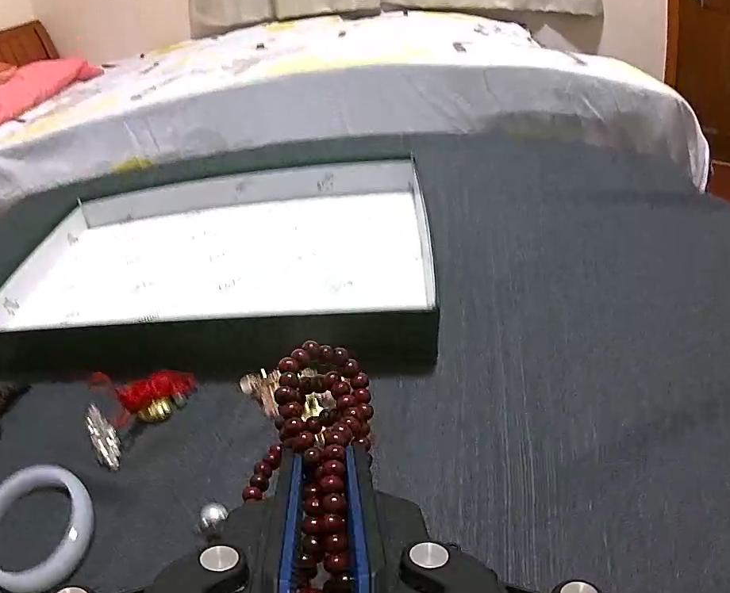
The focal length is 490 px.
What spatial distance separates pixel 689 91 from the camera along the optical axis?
175.7 centimetres

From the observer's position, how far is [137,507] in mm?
185

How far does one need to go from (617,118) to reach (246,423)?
0.618 metres

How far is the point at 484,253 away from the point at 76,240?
0.373 m

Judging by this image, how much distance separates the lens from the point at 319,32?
125.3cm

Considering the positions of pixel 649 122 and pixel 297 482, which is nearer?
pixel 297 482

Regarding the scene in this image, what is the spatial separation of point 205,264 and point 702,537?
350 mm

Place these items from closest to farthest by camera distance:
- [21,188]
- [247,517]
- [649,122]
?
1. [247,517]
2. [649,122]
3. [21,188]

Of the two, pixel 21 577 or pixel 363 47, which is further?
pixel 363 47

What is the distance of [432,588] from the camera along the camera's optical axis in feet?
0.224

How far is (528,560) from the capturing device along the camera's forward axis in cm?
15.7

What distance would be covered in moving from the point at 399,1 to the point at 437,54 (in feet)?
4.287

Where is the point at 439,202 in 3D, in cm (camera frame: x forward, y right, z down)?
(39.7, 6.3, -7.8)

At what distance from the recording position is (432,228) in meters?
0.361

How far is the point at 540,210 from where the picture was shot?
1.230 feet

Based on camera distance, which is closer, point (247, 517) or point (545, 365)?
point (247, 517)

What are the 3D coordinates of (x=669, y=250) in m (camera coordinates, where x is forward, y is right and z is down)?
(0.319, 0.233, -0.040)

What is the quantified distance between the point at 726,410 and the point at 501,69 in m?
0.511

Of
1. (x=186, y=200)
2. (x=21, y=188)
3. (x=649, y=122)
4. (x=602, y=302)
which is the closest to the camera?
(x=602, y=302)

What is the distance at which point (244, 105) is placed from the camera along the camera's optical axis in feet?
2.052

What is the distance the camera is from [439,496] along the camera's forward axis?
18.4 cm

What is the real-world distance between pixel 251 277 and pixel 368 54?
0.532 meters

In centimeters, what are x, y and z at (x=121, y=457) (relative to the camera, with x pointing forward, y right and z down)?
(20.9, -11.9, 7.8)
